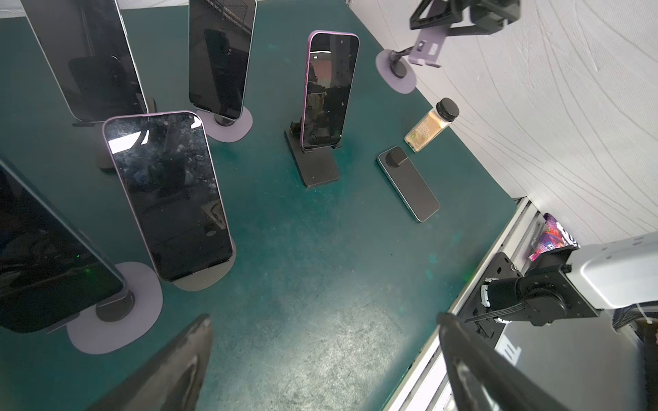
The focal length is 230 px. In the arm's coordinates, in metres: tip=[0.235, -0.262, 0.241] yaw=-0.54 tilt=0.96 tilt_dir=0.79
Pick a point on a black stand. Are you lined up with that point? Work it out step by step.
Black stand: pixel (316, 163)
Where the gripper would land if lowered straight down: (261, 322)
Error right in the image ≈ 0.066 m
Error up in the image ≈ 0.232 m
Image right, in the arm's axes = (cos(yaw), sin(yaw)) = (cos(-0.54), sin(-0.54)) = (0.858, -0.514)
Image up, in the arm's axes = (-sin(yaw), cos(yaw)) = (0.514, 0.858)
Move = error right × image right + error up × image up = 0.066 × (0.858, -0.514) + 0.232 × (0.514, 0.858) = (0.176, 0.165) m
Target = tip + move = (0.235, -0.262) + (0.176, 0.165) = (0.411, -0.097) m
Length of the move = √(0.176² + 0.165²) = 0.241 m
Lined up (within 0.02 m)? 0.241 ≥ 0.02, so no
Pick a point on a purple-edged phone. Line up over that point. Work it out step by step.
Purple-edged phone: pixel (332, 46)
Where the gripper would land if lowered straight down: (261, 322)
Error right in the image ≈ 0.034 m
Error up in the image ≈ 0.282 m
Image right, in the arm's axes = (cos(yaw), sin(yaw)) = (cos(-0.54), sin(-0.54)) = (0.858, -0.514)
Image up, in the arm's axes = (-sin(yaw), cos(yaw)) = (0.514, 0.858)
Move = error right × image right + error up × image up = 0.034 × (0.858, -0.514) + 0.282 × (0.514, 0.858) = (0.174, 0.224) m
Target = tip + move = (0.235, -0.262) + (0.174, 0.224) = (0.409, -0.038) m
Length of the move = √(0.174² + 0.224²) = 0.284 m
Lined up before the move (within 0.02 m)? 0.284 ≥ 0.02, so no
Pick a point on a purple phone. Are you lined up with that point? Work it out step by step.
Purple phone: pixel (156, 144)
Where the gripper would land if lowered straight down: (261, 322)
Error right in the image ≈ -0.117 m
Error up in the image ≈ 0.128 m
Image right, in the arm's axes = (cos(yaw), sin(yaw)) = (cos(-0.54), sin(-0.54)) = (0.858, -0.514)
Image up, in the arm's axes = (-sin(yaw), cos(yaw)) = (0.514, 0.858)
Move = error right × image right + error up × image up = -0.117 × (0.858, -0.514) + 0.128 × (0.514, 0.858) = (-0.035, 0.170) m
Target = tip + move = (0.235, -0.262) + (-0.035, 0.170) = (0.200, -0.092) m
Length of the move = √((-0.035)² + 0.170²) = 0.174 m
Lined up (within 0.02 m)? 0.174 ≥ 0.02, so no
